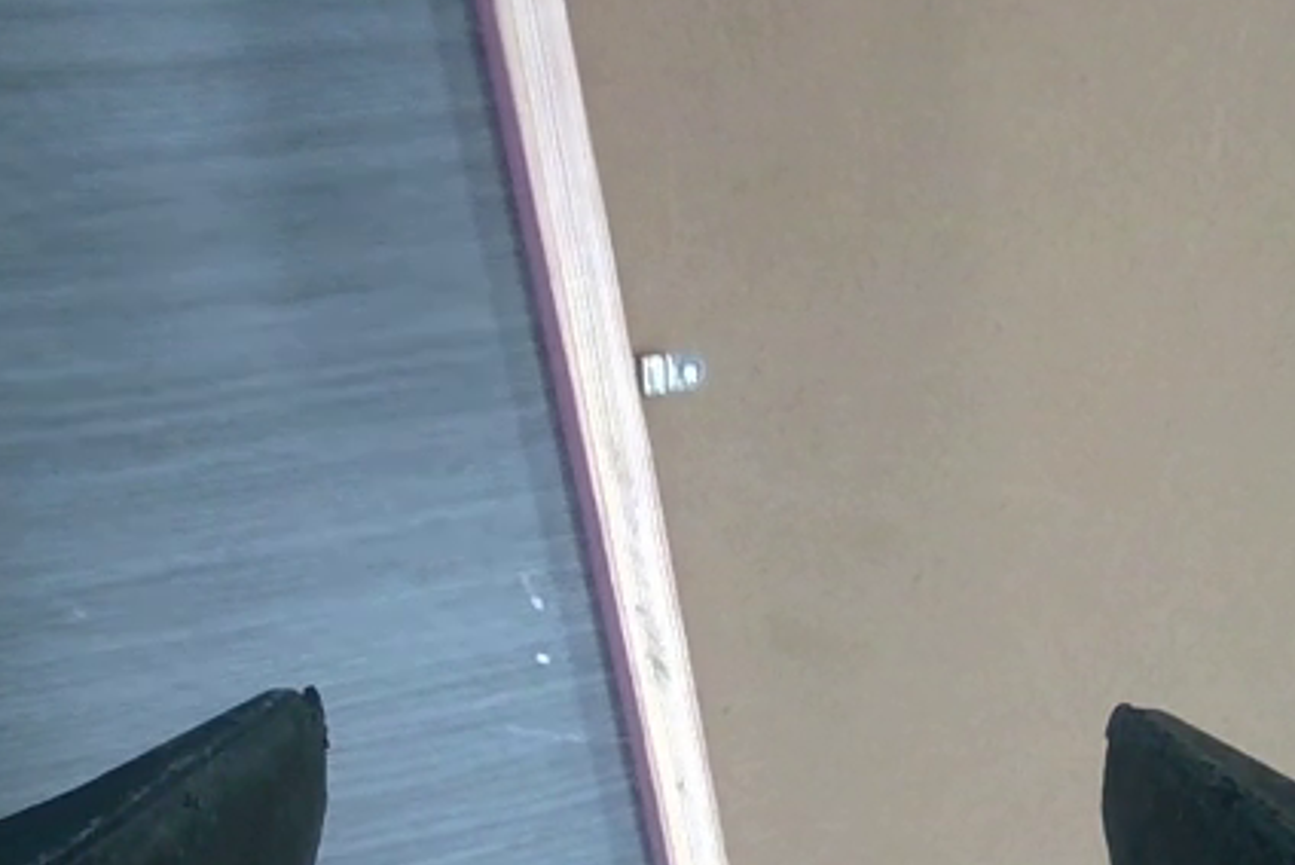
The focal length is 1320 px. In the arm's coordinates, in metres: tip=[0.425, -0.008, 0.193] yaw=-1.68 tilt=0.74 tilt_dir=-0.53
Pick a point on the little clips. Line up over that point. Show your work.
Little clips: pixel (673, 374)
Where the gripper would land: (460, 495)
Gap right in the picture ≈ 0.050 m
Gap up in the picture ≈ 0.027 m
Picture right, in the arm's axes = (cos(yaw), sin(yaw)) = (cos(-1.68), sin(-1.68)) = (-0.109, -0.994)
Picture up, in the arm's axes = (-sin(yaw), cos(yaw)) = (0.994, -0.109)
Move = gap right × picture right + gap up × picture up = 0.050 × (-0.109, -0.994) + 0.027 × (0.994, -0.109) = (0.021, -0.053) m
Goal = tip + move = (0.425, -0.008) + (0.021, -0.053) = (0.446, -0.061) m
Length of the move = √(0.021² + (-0.053)²) = 0.057 m
Already lined up (within 0.02 m)? 0.057 ≥ 0.02, so no
